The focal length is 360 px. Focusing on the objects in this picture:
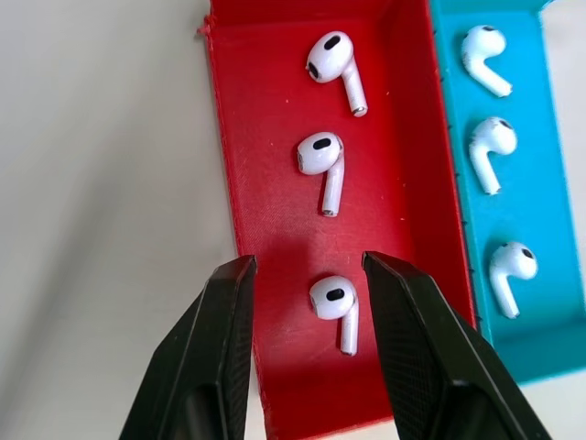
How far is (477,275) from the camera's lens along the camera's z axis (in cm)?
15.7

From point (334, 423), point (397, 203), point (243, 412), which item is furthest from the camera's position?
point (397, 203)

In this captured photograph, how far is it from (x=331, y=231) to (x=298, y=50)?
0.278 feet

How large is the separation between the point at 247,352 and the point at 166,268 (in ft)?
0.289

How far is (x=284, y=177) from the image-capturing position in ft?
0.537

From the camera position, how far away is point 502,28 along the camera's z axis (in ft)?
0.604

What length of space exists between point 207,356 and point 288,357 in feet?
0.363

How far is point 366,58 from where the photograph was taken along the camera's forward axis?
17.3 centimetres

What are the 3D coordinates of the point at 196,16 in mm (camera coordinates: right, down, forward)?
(-40, -90, 157)

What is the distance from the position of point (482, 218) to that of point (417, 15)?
100 mm

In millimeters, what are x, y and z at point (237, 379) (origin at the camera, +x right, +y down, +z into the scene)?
(-10, 30, 69)

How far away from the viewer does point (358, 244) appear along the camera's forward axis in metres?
0.170

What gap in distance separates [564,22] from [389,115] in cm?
11.2

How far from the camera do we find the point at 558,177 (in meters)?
0.188

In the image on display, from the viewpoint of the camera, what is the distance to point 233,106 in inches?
6.27

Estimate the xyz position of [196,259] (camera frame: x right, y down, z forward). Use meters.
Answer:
(-0.040, 0.017, 0.159)

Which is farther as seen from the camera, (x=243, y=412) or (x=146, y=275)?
(x=146, y=275)

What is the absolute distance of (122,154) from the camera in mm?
153

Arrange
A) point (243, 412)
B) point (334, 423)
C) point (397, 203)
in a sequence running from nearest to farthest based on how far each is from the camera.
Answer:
point (243, 412), point (334, 423), point (397, 203)

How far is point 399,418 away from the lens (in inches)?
2.96

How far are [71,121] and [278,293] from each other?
11.5 cm
